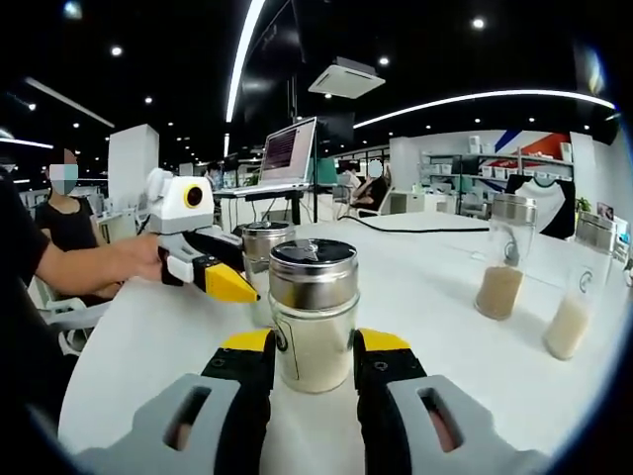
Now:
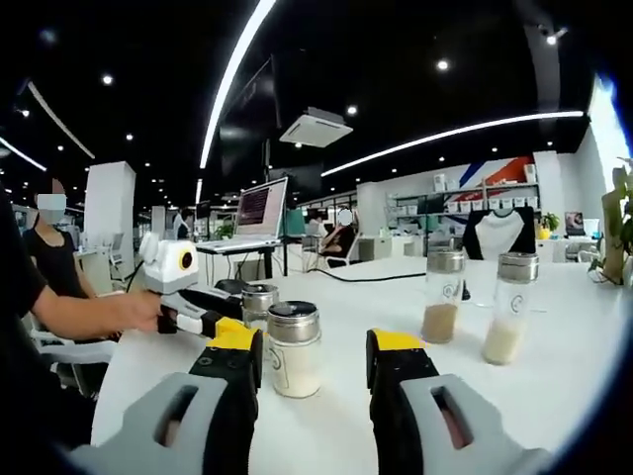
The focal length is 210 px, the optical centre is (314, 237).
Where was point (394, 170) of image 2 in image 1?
[428, 127]
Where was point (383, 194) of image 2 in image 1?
[416, 150]
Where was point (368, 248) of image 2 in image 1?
[400, 203]
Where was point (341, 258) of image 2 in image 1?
[373, 211]
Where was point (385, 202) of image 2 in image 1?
[418, 158]
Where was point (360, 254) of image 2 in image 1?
[392, 209]
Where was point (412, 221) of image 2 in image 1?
[446, 180]
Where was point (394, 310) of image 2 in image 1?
[439, 268]
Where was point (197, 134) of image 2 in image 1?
[220, 89]
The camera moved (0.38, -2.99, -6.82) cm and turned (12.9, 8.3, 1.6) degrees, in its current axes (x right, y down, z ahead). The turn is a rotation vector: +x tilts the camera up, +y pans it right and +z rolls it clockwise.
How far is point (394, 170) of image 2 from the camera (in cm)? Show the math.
Same point in image 1: (428, 127)
Lens distortion: too large to triangulate
Depth by eye ≈ 541.1 cm
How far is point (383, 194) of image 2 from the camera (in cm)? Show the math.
Same point in image 1: (416, 150)
Lens distortion: too large to triangulate
Depth by eye ≈ 567.9 cm
